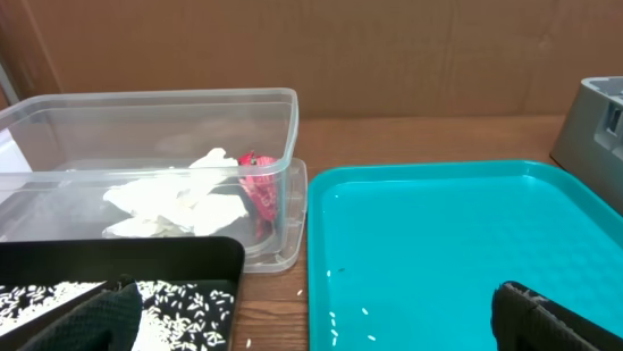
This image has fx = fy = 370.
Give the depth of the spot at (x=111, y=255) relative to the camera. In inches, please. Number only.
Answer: 12.1
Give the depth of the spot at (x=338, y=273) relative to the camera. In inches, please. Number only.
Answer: 12.5
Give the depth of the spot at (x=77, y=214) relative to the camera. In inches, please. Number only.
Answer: 13.1
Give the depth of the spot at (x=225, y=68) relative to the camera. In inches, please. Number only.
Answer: 22.9
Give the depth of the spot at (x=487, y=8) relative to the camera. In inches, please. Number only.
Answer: 20.1
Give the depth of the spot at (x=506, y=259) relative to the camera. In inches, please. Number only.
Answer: 12.7
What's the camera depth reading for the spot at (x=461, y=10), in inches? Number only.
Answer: 20.3
